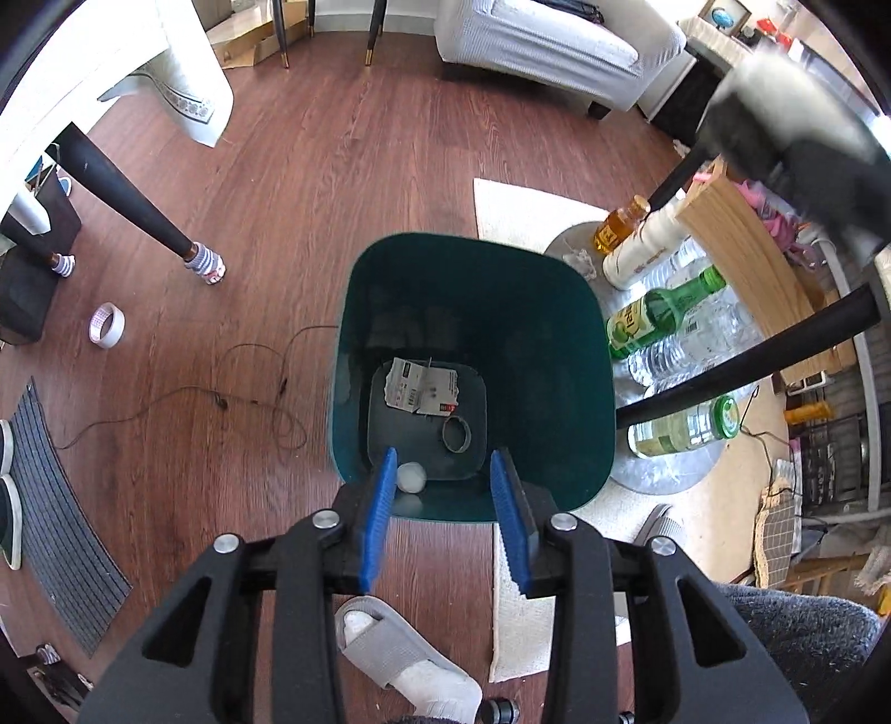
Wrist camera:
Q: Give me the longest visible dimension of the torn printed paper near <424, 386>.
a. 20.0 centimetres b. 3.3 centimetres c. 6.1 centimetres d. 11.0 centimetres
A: d. 11.0 centimetres
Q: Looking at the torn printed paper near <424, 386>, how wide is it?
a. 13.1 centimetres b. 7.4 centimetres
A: b. 7.4 centimetres
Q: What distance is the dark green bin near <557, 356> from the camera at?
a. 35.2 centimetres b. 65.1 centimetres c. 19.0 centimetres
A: a. 35.2 centimetres
